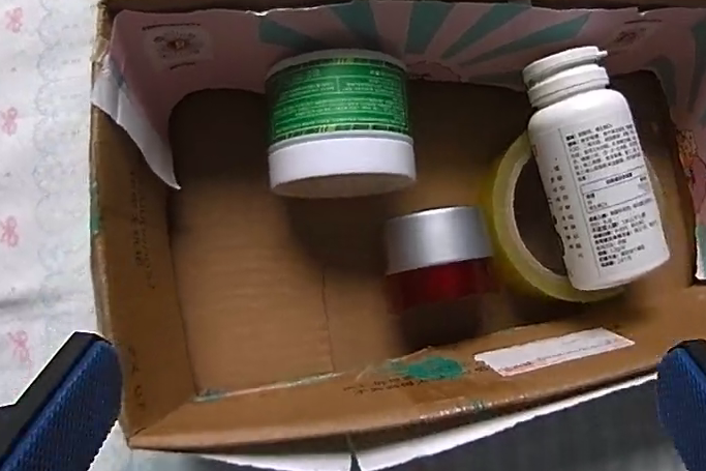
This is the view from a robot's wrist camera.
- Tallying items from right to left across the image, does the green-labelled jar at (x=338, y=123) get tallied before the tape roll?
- no
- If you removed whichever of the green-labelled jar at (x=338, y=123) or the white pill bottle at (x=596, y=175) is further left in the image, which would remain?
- the white pill bottle
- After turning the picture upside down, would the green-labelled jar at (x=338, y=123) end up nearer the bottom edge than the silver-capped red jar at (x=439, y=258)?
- yes
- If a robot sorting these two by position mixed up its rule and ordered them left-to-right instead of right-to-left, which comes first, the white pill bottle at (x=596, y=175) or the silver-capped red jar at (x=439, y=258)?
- the silver-capped red jar
